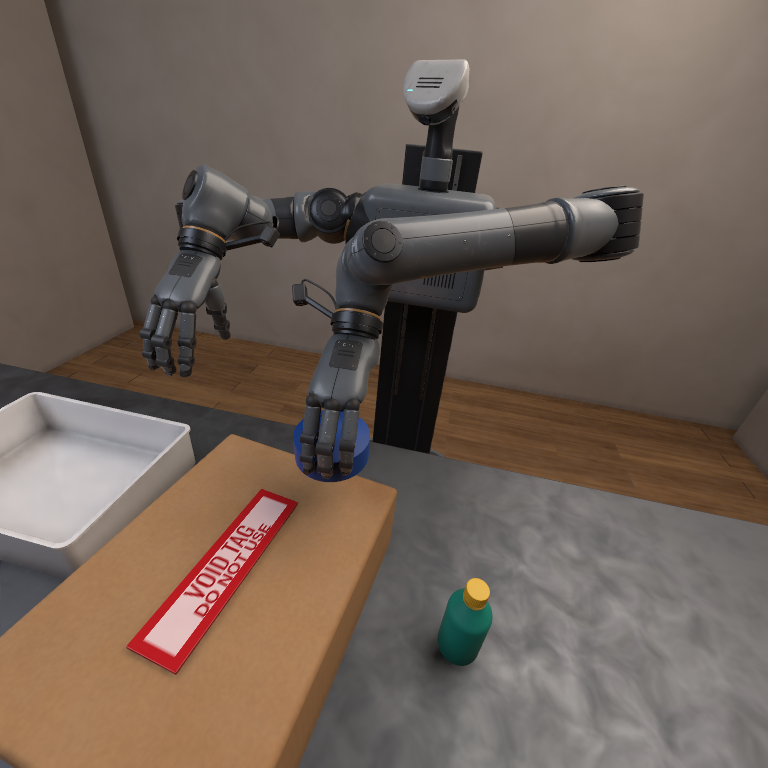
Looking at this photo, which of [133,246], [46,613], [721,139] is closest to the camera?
[46,613]

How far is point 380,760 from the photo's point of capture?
422 millimetres

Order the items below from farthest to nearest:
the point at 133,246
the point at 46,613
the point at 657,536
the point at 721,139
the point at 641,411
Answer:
the point at 133,246
the point at 641,411
the point at 721,139
the point at 657,536
the point at 46,613

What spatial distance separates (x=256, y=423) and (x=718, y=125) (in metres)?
2.234

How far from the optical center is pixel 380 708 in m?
0.460

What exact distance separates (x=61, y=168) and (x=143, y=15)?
874 mm

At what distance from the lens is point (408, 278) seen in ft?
1.450

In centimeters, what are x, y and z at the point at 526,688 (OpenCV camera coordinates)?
(17.9, 38.3, 49.0)

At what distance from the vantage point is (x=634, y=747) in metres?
0.450

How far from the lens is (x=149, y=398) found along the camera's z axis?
3.034 ft

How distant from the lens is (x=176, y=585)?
0.432 metres

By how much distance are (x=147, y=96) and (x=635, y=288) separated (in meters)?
2.793

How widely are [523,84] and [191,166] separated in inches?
70.52

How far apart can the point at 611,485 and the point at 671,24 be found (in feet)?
6.325

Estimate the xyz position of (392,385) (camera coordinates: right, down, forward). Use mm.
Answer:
(28, 5, 1267)

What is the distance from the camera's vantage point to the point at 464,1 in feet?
5.374

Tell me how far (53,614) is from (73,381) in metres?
0.742

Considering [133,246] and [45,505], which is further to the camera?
[133,246]

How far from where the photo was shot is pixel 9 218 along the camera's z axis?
1904 mm

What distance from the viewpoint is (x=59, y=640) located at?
37.8 cm

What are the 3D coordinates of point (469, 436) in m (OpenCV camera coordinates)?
(0.452, 0.277, 2.057)

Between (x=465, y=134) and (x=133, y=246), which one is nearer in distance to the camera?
(x=465, y=134)

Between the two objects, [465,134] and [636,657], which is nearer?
[636,657]
